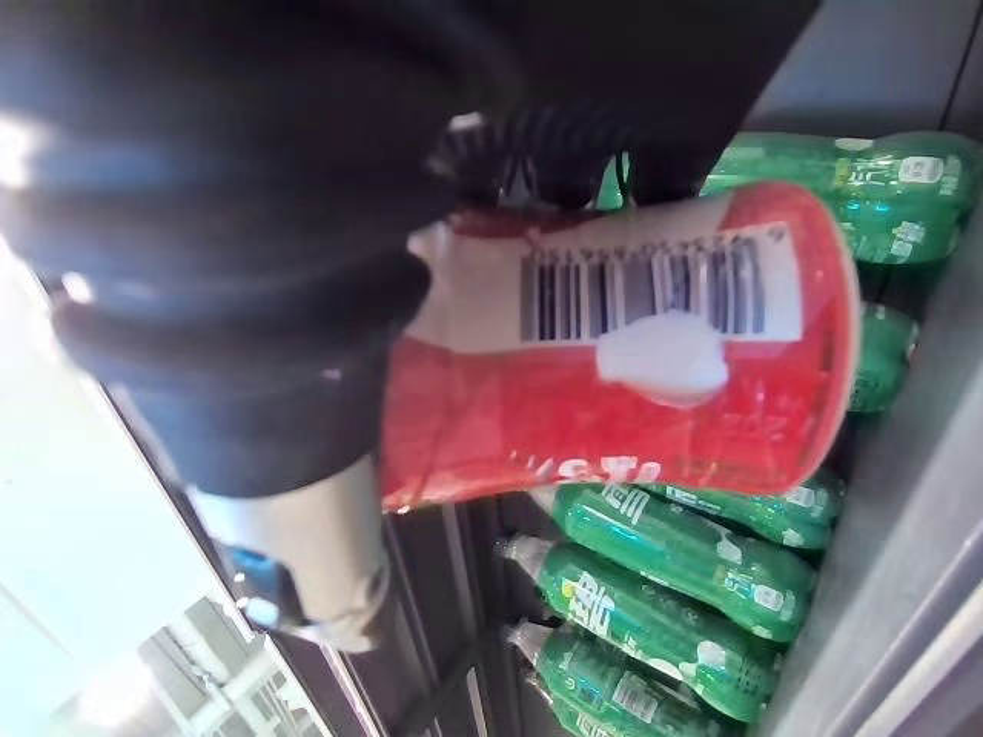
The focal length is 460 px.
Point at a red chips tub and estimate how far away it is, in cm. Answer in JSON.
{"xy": [615, 353], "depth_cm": 8.2}
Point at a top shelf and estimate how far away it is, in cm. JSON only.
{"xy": [906, 614], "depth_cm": 12.4}
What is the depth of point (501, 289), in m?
0.084
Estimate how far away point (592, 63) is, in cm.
5.9
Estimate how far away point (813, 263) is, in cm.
7.7
